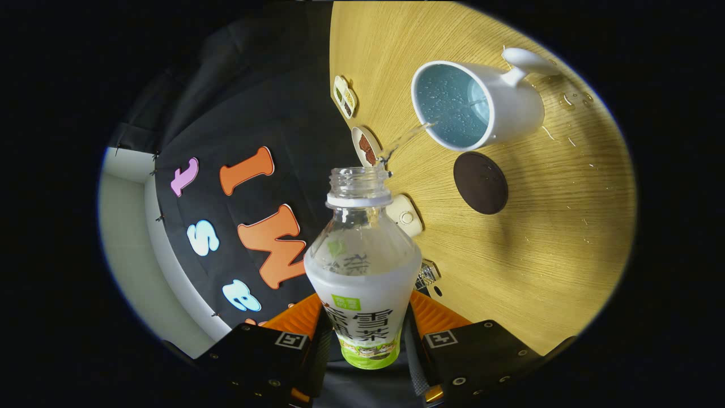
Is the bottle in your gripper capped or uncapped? Uncapped
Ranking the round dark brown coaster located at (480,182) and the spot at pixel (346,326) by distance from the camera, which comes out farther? I think the round dark brown coaster located at (480,182).
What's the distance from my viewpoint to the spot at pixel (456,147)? Roughly 11.1 centimetres from the viewpoint.
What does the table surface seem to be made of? Light-coloured wood
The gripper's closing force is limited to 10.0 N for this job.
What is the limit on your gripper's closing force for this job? 10.0 N
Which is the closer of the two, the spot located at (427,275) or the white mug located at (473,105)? Closer: the white mug
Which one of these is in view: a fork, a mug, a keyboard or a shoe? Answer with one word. Mug
